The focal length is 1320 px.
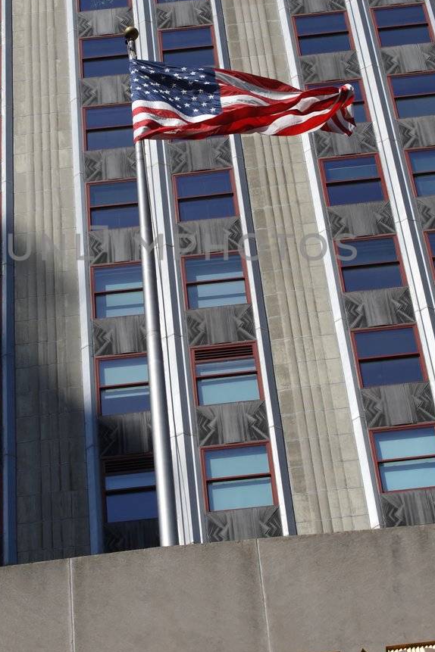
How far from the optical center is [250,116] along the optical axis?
2785 cm

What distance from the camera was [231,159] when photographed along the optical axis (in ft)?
149

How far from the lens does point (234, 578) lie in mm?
23974

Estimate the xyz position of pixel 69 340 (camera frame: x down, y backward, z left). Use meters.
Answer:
(0.46, -42.09, 4.72)

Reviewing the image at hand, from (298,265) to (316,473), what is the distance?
7419mm

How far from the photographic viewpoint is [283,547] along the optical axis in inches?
953

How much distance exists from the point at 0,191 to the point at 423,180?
47.7 feet

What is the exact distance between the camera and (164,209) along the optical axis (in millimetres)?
44245

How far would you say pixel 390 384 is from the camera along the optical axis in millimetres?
40547

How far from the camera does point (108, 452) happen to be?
39.9 metres

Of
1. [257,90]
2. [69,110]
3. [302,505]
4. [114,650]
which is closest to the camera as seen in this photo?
[114,650]

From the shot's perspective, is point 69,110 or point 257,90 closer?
point 257,90

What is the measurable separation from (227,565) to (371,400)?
1679 cm

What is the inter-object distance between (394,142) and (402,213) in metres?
3.00

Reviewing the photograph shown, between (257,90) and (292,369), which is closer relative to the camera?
(257,90)

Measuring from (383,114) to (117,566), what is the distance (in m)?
26.3

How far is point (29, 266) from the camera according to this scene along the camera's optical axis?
43770 mm

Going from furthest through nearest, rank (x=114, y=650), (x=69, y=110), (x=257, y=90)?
(x=69, y=110) > (x=257, y=90) > (x=114, y=650)

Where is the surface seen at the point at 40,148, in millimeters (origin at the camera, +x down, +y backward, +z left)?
(-6279, -46410, 6272)

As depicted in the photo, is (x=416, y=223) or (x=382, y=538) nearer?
(x=382, y=538)

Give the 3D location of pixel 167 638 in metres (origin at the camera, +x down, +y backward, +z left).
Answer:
(5.47, -23.51, 0.87)

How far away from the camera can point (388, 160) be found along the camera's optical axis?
45266 mm

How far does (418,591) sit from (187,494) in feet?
50.9
